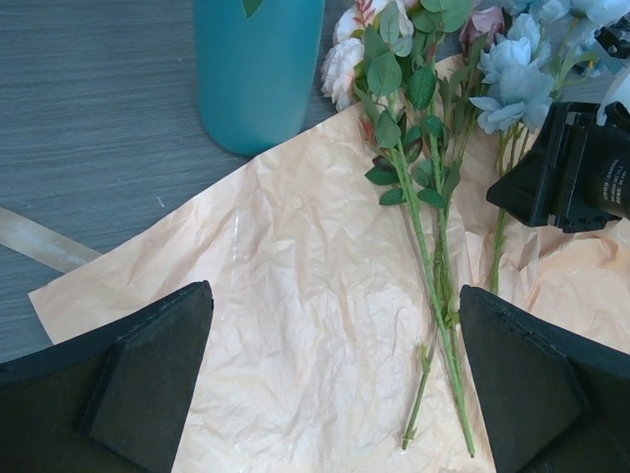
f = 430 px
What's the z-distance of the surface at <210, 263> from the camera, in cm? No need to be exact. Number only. 37
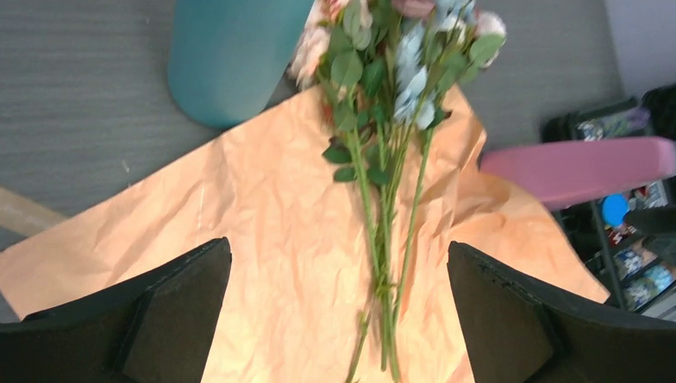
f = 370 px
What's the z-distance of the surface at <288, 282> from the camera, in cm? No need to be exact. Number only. 39
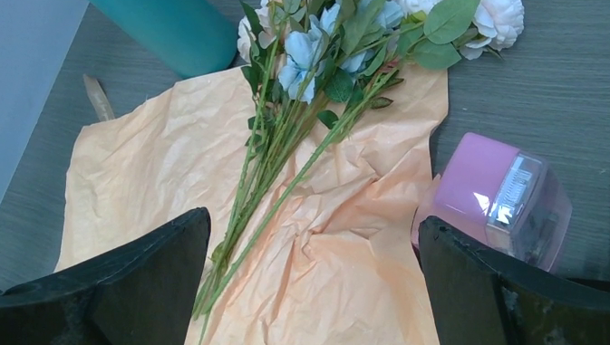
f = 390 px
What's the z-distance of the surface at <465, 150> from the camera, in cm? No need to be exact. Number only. 17
